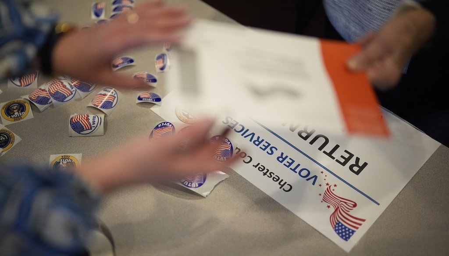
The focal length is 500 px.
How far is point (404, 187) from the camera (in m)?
0.67
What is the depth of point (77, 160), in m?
0.68
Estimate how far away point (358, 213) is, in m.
0.65
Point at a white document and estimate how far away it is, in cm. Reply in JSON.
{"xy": [324, 169], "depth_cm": 68.1}
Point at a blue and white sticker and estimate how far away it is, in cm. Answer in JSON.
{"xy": [86, 125], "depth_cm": 70.0}
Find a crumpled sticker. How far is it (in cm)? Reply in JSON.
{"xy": [203, 182], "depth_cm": 66.2}
